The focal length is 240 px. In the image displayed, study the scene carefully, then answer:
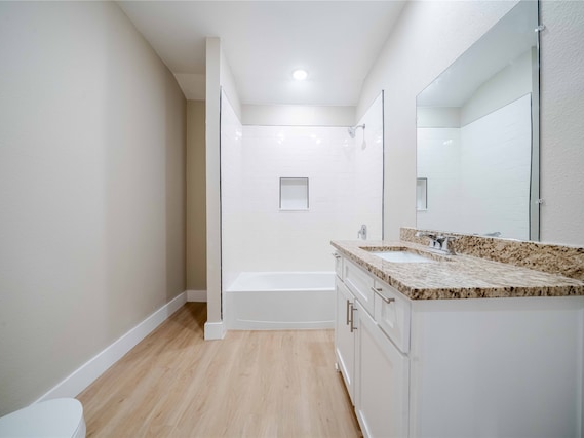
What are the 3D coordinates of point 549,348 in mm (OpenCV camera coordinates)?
(749, 375, 685)

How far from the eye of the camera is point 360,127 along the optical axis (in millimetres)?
2975

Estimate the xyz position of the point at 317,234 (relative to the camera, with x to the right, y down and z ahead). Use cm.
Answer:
(36, 21, 333)

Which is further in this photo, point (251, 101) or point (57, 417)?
point (251, 101)

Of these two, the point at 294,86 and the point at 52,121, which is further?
the point at 294,86

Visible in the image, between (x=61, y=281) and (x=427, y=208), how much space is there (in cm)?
222

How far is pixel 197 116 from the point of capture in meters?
3.22

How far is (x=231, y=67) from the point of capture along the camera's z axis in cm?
258

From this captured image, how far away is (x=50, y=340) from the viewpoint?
1366 mm

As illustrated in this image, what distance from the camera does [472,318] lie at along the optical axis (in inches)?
26.8

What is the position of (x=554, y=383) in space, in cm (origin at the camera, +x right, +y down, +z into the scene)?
(77, 48, 69)

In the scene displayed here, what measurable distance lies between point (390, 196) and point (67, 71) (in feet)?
7.66

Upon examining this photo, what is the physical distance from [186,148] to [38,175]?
2005mm

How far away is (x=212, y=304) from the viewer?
7.33ft

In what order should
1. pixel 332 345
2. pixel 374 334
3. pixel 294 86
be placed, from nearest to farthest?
pixel 374 334
pixel 332 345
pixel 294 86

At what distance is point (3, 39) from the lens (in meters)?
1.15

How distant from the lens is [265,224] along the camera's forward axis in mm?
3305

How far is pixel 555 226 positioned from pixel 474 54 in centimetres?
90

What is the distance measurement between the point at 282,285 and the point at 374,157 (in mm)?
1885

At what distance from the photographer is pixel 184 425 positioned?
129cm

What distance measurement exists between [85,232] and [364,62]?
2762 millimetres

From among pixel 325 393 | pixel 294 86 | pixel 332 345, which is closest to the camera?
pixel 325 393
